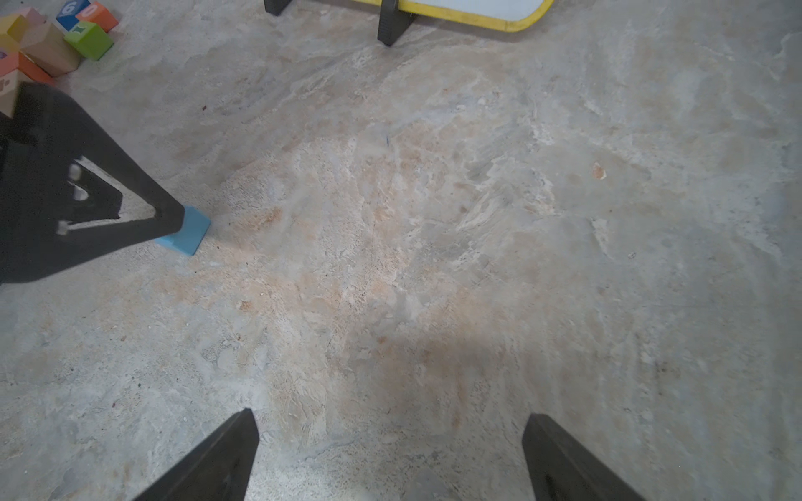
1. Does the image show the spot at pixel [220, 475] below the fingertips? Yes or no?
Yes
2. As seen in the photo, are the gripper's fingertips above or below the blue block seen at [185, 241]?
Below
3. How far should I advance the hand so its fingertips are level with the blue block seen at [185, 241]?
12.1 centimetres
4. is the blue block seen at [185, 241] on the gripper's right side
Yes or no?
No
